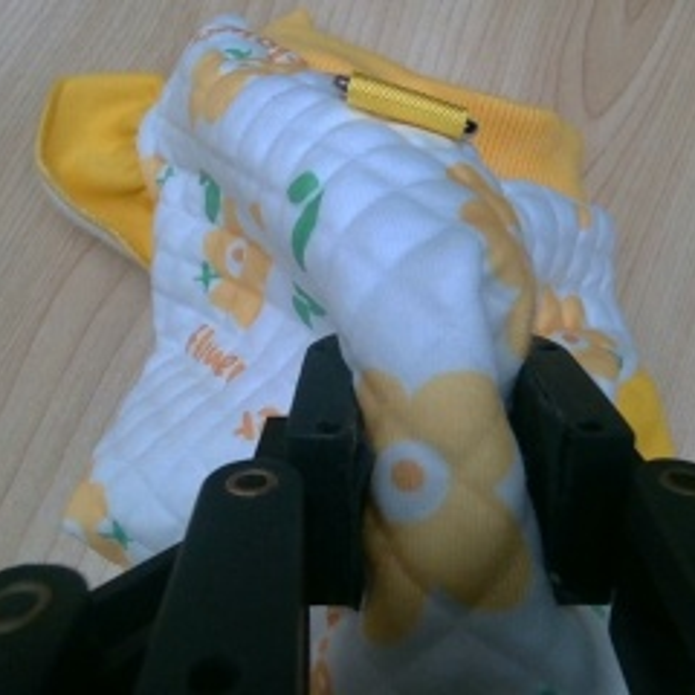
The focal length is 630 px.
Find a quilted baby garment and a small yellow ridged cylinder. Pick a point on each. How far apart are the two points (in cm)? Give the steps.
Quilted baby garment: at (319, 221), depth ≈ 9.7 cm
Small yellow ridged cylinder: at (380, 97), depth ≈ 11.4 cm
Gap in the image plane ≈ 2.8 cm
Depth gap = 11.4 - 9.7 = 1.7 cm
Total distance = √(gap in the image plane² + depth gap²) = √(2.8² + 1.7²) = 3.3 cm
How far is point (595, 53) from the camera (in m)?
0.205
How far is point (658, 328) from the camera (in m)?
0.188
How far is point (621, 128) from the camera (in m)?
0.200
